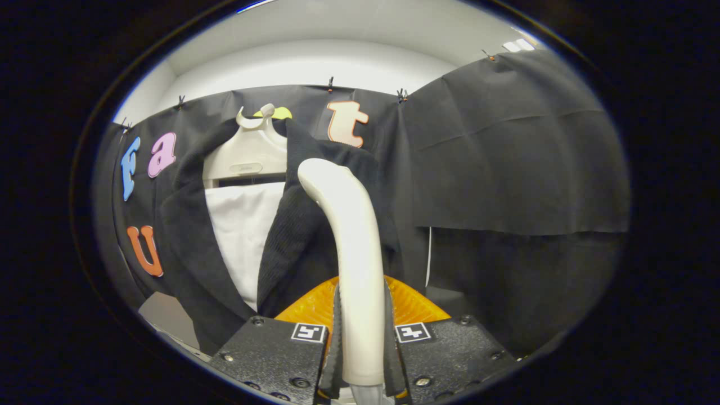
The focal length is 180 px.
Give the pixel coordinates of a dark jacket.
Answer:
(197, 247)

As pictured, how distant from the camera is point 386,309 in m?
0.084

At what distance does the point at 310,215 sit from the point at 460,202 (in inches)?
20.71

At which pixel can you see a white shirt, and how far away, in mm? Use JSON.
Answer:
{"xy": [244, 236], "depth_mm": 183}

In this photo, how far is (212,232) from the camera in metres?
0.164

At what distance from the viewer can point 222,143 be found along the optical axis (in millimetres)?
199

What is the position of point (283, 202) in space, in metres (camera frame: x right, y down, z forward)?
(-0.087, -0.003, 0.180)

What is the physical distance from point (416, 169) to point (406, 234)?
325mm

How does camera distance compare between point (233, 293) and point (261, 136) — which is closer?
point (233, 293)

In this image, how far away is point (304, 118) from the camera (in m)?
0.643

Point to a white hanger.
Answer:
(247,154)

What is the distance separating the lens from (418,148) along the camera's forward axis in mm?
718

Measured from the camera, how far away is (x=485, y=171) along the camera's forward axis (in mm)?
453

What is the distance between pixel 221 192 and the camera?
0.178 m

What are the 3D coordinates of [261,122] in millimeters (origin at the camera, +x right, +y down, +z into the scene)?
(-159, -145, 217)

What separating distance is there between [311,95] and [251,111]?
28.3 cm

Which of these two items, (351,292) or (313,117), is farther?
(313,117)

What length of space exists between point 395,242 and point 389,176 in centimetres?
60.6

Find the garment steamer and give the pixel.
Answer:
(351,236)

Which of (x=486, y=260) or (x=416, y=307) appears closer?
(x=416, y=307)

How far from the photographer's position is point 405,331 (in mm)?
59
